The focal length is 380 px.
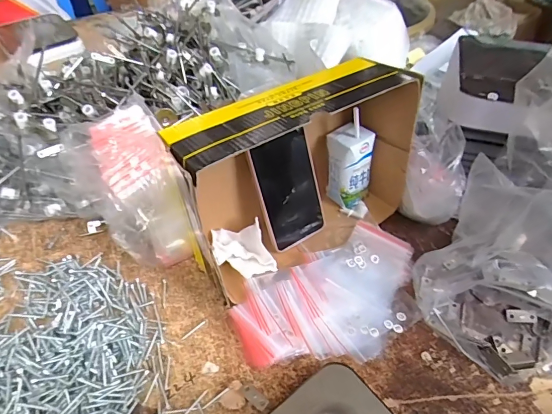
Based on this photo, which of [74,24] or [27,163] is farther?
[74,24]

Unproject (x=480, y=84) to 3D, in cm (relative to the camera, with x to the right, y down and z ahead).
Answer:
(23.9, -14.4, 45.8)

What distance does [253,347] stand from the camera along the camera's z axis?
389mm

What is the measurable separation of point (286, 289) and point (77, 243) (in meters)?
0.281

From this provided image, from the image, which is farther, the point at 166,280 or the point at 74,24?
the point at 74,24

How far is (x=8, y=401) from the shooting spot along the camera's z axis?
1.127ft

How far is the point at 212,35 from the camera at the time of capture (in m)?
0.665

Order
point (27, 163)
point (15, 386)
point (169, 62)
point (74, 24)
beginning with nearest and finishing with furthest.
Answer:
point (15, 386) → point (27, 163) → point (169, 62) → point (74, 24)

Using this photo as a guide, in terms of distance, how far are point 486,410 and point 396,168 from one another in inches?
10.87

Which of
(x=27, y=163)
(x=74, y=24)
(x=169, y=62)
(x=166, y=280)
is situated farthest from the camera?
(x=74, y=24)

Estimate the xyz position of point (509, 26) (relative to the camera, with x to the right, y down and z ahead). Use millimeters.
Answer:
(980, -760, 1651)

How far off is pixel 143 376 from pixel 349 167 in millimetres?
329

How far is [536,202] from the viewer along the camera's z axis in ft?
1.197

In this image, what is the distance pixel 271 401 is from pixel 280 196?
1.211 feet

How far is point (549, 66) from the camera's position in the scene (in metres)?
0.352

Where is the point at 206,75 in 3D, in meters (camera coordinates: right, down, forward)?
(-0.105, -0.198, 0.576)

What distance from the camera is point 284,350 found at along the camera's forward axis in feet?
1.250

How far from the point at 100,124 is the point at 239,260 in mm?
237

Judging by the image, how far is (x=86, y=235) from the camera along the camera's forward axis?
0.502m

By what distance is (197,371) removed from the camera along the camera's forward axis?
0.389 meters

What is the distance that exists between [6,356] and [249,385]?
24.2 cm

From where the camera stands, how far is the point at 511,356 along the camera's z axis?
0.396 m

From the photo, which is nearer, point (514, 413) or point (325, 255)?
point (514, 413)
